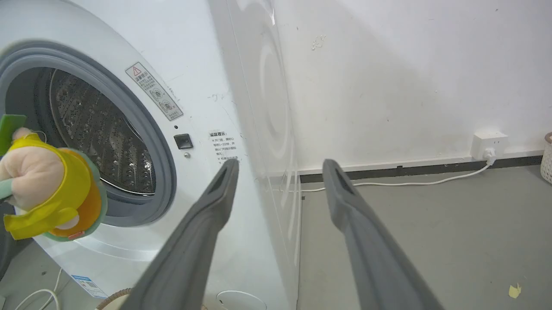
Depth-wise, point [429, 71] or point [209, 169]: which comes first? point [209, 169]
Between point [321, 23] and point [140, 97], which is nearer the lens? point [140, 97]
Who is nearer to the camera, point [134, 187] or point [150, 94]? point [150, 94]
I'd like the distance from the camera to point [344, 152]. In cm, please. 83.5 cm
